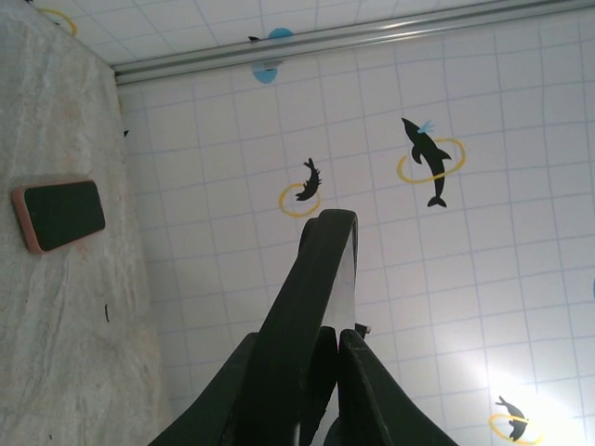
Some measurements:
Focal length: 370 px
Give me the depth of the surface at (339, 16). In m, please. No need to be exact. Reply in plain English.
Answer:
The surface at (339, 16) is at a depth of 0.64 m.
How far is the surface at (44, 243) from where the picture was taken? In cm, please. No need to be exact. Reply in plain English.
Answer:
From the viewpoint of this photo, the surface at (44, 243) is 39 cm away.
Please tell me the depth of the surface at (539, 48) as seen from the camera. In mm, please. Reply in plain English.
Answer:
The range from the camera to the surface at (539, 48) is 695 mm.
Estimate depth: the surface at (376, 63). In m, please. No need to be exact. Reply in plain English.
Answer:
The distance from the camera to the surface at (376, 63) is 0.70 m.
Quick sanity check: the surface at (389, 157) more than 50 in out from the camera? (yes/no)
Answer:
no
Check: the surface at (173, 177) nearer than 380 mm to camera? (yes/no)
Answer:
no
